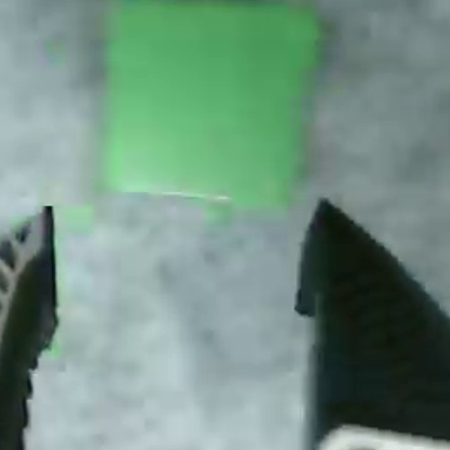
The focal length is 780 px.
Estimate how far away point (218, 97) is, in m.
0.139
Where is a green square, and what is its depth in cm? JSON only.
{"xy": [210, 97], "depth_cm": 13.9}
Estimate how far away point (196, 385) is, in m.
0.165
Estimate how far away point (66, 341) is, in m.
0.165
